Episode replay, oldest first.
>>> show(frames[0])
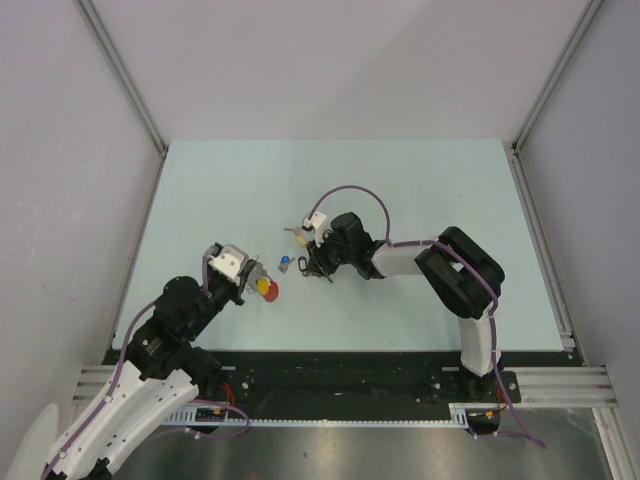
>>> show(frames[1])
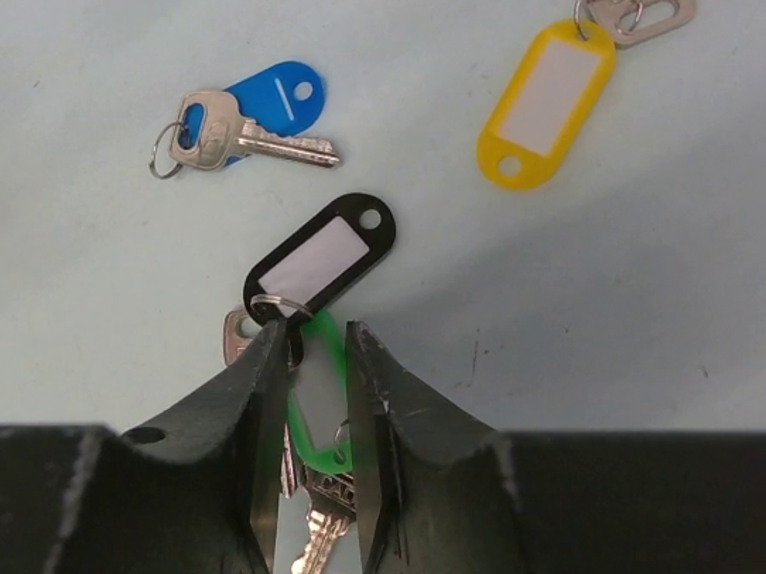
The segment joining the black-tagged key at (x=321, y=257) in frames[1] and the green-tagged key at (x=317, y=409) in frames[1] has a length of 4 centimetres.
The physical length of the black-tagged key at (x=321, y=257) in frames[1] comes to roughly 5 centimetres.
